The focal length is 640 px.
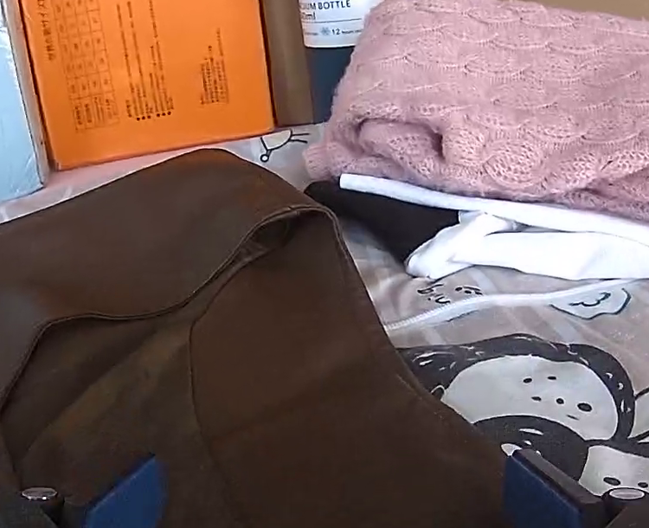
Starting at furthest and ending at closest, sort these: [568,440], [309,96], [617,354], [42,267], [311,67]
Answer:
1. [309,96]
2. [311,67]
3. [42,267]
4. [617,354]
5. [568,440]

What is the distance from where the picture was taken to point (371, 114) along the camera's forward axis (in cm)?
29.2

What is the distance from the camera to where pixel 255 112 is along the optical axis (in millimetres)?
534

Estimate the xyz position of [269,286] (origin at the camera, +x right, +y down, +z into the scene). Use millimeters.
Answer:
(-22, 9, 253)

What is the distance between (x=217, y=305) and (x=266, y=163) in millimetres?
200

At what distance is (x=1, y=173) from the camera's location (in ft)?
1.519

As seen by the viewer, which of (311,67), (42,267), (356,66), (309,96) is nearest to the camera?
(42,267)

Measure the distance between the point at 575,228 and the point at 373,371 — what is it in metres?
0.123

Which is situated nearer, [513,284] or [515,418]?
[515,418]

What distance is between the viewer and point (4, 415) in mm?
199

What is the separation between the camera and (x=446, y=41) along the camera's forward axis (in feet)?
1.023

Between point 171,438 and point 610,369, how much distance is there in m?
0.145

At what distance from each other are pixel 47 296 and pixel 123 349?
0.058 m

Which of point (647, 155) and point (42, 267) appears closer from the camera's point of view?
point (647, 155)

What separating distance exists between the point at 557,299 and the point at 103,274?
0.195 meters

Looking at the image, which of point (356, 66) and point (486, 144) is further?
point (356, 66)

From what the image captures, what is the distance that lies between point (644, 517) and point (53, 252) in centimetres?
28.1

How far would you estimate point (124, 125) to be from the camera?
52.5 cm

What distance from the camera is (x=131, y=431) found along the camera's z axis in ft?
0.614

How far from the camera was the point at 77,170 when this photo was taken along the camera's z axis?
0.520 m

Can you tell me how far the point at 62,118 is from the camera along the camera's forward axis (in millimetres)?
515

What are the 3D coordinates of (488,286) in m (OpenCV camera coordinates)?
(0.068, 0.009, 0.261)

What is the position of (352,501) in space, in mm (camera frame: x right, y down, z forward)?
(7, 63, 161)
